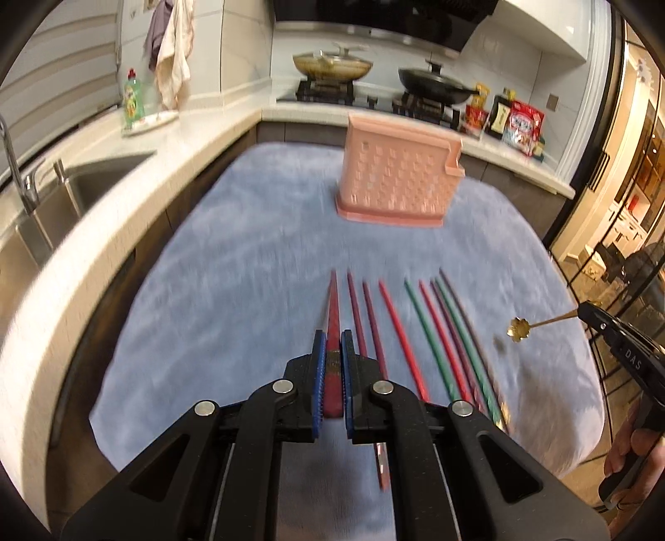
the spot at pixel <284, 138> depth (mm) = 742
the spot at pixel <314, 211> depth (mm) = 382
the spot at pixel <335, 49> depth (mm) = 907
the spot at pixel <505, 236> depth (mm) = 428
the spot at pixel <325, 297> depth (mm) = 277
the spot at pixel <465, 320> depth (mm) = 281
